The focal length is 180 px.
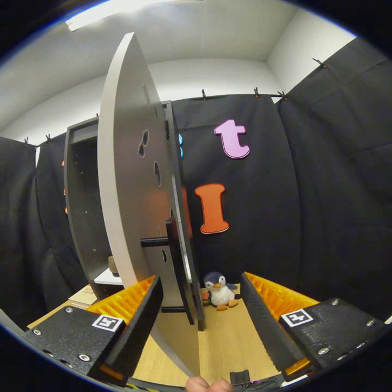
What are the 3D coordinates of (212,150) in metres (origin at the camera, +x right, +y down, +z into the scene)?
(0.086, -0.285, 0.930)

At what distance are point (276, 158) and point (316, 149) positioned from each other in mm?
244

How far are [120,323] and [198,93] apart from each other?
1.58 metres

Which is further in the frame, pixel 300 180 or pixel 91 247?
pixel 300 180

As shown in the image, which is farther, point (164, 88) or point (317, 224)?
point (164, 88)

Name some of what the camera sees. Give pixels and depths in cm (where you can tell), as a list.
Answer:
- person (205,388)
- shoe cabinet door (126,179)
- wooden tabletop (225,342)
- dark handle (164,240)
- dark cabinet (80,201): 52.1 cm
- plush penguin (219,289): 66.2 cm

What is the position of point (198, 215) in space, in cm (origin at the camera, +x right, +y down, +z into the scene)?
(1.0, 11.9, 93.1)

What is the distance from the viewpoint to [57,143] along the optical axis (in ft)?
3.39

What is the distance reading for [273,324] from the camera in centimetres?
6.5

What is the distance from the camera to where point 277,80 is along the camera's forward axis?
50.54 inches

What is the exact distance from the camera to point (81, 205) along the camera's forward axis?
520 mm

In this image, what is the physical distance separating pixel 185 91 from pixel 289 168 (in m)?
1.09

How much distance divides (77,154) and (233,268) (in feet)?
3.17

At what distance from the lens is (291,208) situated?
2.855ft

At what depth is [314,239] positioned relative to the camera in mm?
786

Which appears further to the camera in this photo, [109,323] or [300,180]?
[300,180]

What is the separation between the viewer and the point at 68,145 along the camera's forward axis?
1.523 feet

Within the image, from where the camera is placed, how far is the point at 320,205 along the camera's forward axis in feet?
2.50
